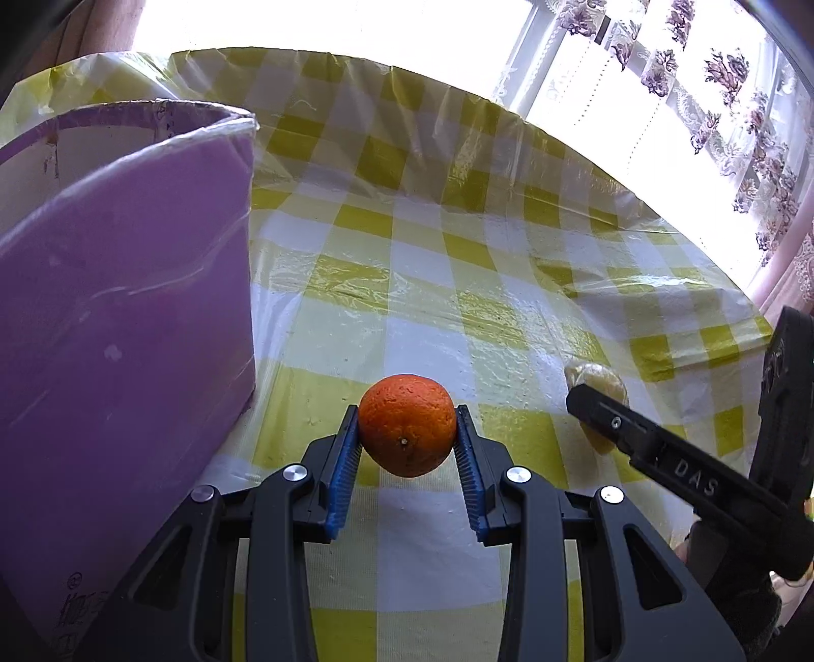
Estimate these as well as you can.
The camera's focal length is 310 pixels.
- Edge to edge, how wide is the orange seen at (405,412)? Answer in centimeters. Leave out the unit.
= 3.3
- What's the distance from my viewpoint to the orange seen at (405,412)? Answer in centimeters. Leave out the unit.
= 9.9
